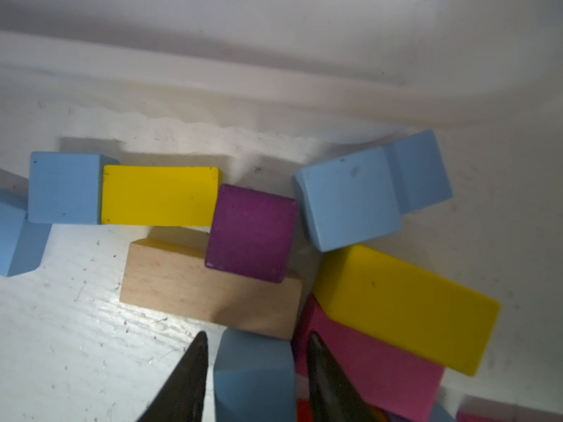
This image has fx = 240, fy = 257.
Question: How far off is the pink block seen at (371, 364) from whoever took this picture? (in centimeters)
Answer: Roughly 10.3 cm from the viewpoint.

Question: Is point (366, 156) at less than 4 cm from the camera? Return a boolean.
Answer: False

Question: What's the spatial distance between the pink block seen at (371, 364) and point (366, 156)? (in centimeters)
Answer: Somewhere around 7.9 cm.

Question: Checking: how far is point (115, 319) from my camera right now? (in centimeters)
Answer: It's roughly 10.7 cm from the lens.

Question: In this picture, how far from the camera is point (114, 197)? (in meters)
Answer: The camera is 0.095 m from point (114, 197).

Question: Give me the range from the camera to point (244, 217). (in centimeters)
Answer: Looks like 8.4 cm.

